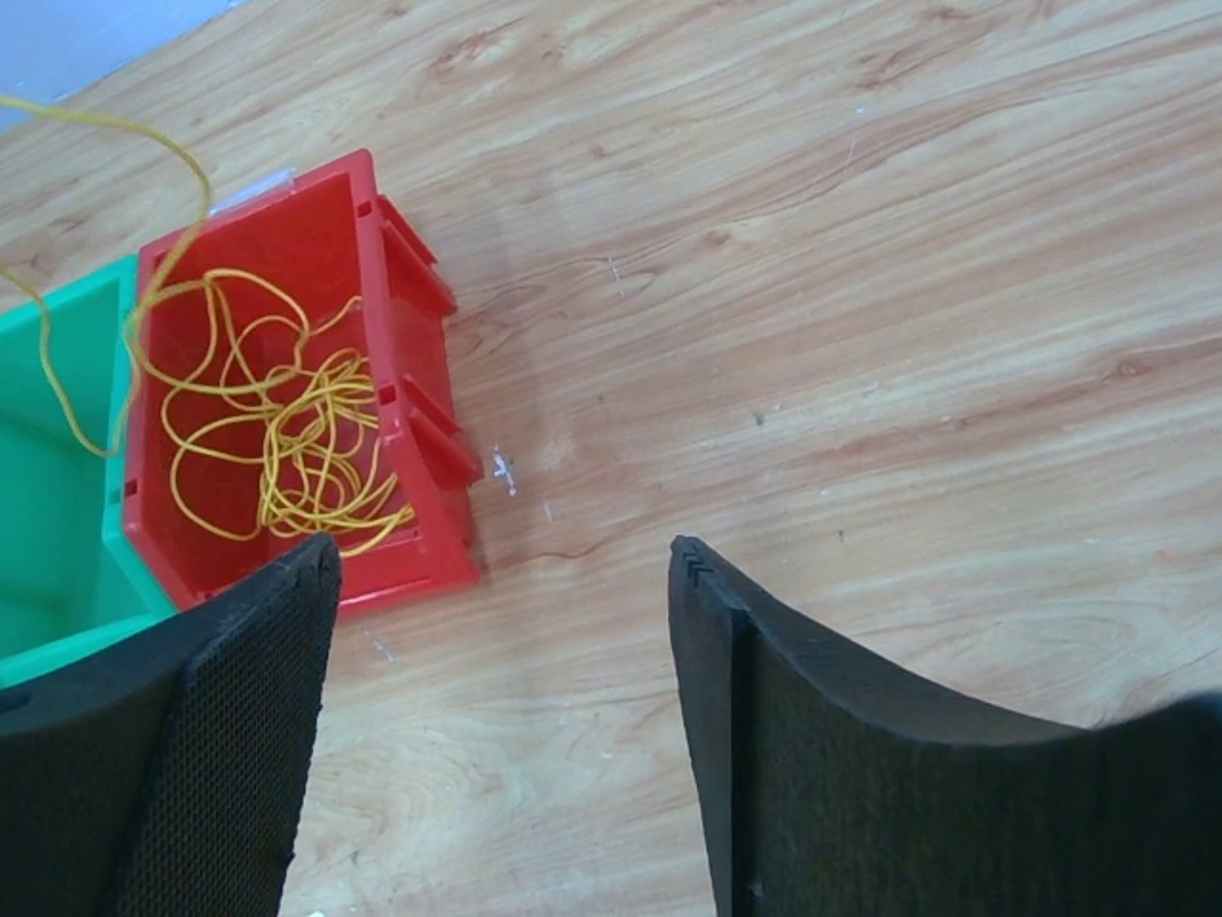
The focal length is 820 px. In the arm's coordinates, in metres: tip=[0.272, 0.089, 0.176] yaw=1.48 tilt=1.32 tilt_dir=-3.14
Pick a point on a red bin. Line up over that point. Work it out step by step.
Red bin: at (317, 234)
Where the gripper would land: (696, 696)
Gap right in the picture ≈ -0.141 m
Gap up in the picture ≈ 0.201 m
Picture right, in the arm's axes = (cos(yaw), sin(yaw)) = (cos(1.48), sin(1.48)) = (0.091, 0.996)
Picture up, in the arm's axes = (-sin(yaw), cos(yaw)) = (-0.996, 0.091)
Move = gap right · picture right + gap up · picture up = -0.141 · (0.091, 0.996) + 0.201 · (-0.996, 0.091) = (-0.213, -0.122) m
Target = tip + move = (0.272, 0.089) + (-0.213, -0.122) = (0.059, -0.033) m
Distance to move = √((-0.213)² + (-0.122)²) = 0.245 m
Lined up to begin with (within 0.02 m)? 0.245 ≥ 0.02, so no
